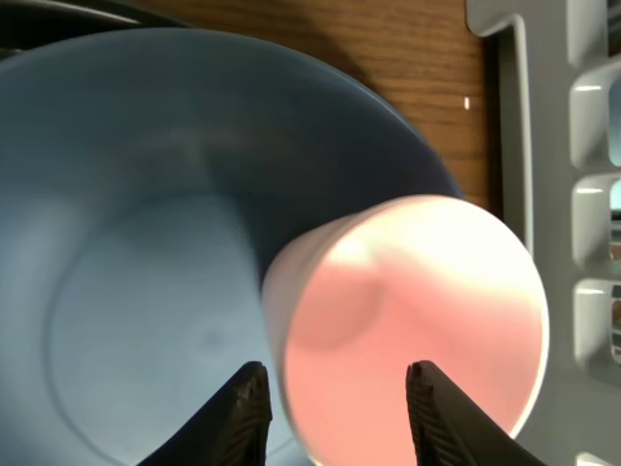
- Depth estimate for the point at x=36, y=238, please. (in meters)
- 0.147 meters
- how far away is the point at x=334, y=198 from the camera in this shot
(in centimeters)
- 17.5 centimeters
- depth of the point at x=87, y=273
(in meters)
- 0.158 meters
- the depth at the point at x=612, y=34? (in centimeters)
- 15.6 centimeters
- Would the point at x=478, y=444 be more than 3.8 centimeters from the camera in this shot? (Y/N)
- Y
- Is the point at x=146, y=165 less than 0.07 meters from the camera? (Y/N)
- N
